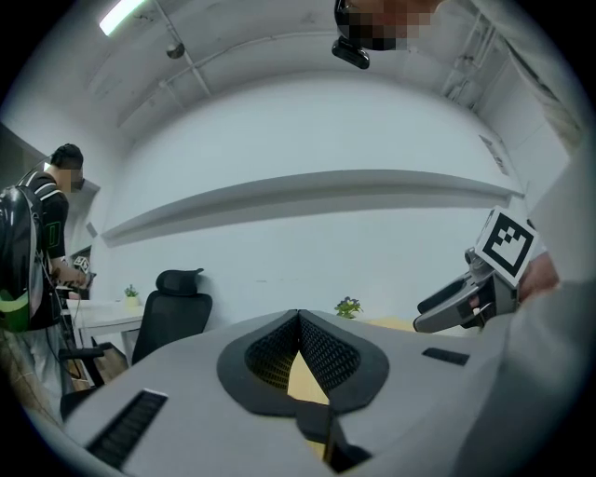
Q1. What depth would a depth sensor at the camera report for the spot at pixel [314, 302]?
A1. 26.6 inches

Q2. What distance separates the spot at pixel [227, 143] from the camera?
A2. 31.2 inches

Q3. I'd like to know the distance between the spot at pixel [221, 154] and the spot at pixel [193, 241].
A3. 24.2 inches

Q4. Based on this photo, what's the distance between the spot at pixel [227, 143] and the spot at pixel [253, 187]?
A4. 17.4 inches

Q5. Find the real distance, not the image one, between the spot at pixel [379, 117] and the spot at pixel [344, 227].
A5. 35.1 inches

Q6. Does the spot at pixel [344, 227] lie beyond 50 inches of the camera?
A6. no

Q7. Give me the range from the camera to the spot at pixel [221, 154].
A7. 30.5 inches

